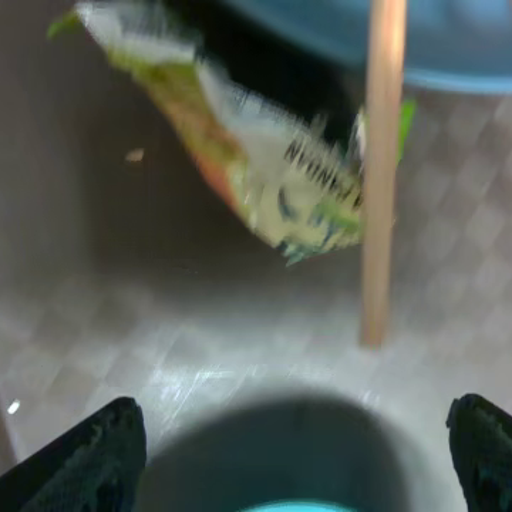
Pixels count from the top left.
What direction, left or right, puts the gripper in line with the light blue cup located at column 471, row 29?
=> right
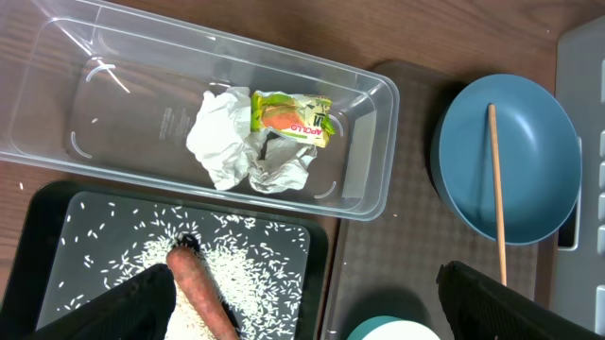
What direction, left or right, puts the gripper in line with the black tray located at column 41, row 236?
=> left
